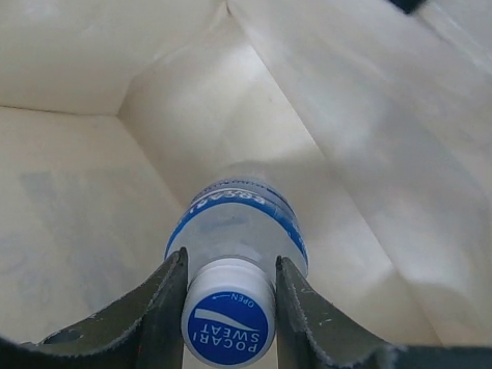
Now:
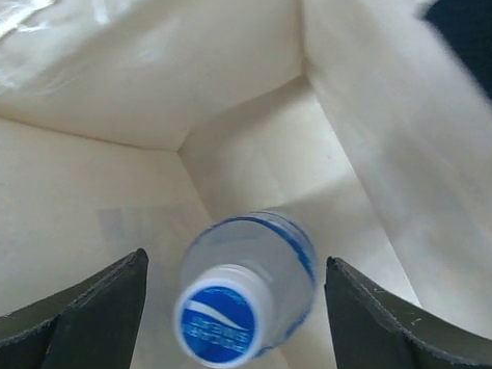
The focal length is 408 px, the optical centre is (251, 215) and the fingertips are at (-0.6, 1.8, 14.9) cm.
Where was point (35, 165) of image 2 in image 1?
out of view
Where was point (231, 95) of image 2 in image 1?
[155, 49]
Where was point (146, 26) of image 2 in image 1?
out of view
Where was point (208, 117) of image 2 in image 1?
[141, 77]
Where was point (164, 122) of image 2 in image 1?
[88, 84]
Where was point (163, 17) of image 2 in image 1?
out of view
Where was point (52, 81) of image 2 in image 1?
out of view
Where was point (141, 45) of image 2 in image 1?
[24, 1]
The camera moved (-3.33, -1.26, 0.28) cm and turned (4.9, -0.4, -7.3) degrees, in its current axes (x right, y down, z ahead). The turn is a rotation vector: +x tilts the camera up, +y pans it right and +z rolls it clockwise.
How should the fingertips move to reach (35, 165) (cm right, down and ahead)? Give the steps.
In image 1: out of view, so can't triangulate
Depth ≈ 16.4 cm
Right of the camera = (x - centre x) * depth / focal length = (35 - 251) * 16.4 / 408 = -8.7 cm
Down from the camera = (y - centre y) * depth / focal length = (165 - 215) * 16.4 / 408 = -2.0 cm
From the fingertips = (right, down, depth) - fingertips = (-8.7, -2.0, 16.4) - (-0.6, 1.8, 14.9) = (-8.1, -3.8, 1.5) cm
Between the fingers? no
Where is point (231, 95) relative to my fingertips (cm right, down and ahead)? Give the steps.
In image 1: (155, 49)
Lens distortion: small
Corrected for the turn = (155, 49) rotated by (-4.9, 0.4, 7.3) degrees = (180, 78)
Shift in x = 180 - 231 = -51 px
Pixels from centre = 180 - 251 = -71 px
Depth = (focal length * move right - pixels from centre * move ahead) / shift = (408 * (-3.33) - (-71) * 0.28) / (-51) = (-1358.64 - (-19.88)) / (-51) = -1338.76 / (-51) = 26.3 cm
Right of the camera = (x - centre x) * depth / focal length = (231 - 251) * 26.3 / 408 = -1.3 cm
Down from the camera = (y - centre y) * depth / focal length = (95 - 215) * 26.3 / 408 = -7.7 cm
From the fingertips = (right, down, depth) - fingertips = (-1.3, -7.7, 26.3) - (-0.6, 1.8, 14.9) = (-0.7, -9.5, 11.4) cm
Between the fingers? no
